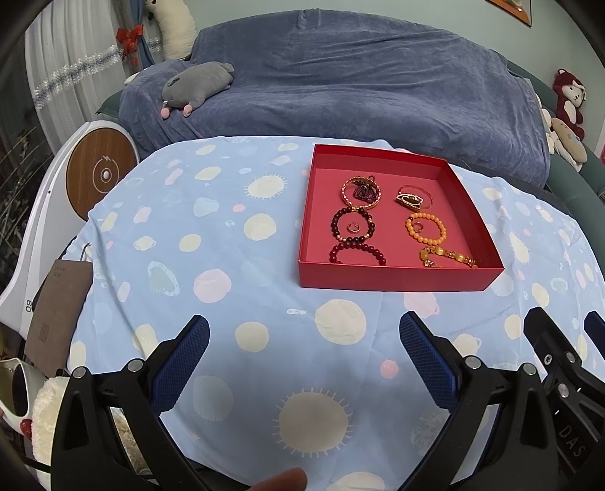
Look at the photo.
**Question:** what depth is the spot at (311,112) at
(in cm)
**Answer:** 80.5 centimetres

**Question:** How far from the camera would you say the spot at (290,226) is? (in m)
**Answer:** 0.314 metres

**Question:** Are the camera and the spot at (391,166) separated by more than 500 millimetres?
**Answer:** no

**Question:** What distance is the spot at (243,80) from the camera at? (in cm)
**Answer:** 108.1 centimetres

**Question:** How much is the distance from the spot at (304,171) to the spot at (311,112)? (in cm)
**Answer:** 56.0 centimetres

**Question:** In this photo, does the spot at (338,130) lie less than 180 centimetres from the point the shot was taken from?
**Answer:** yes

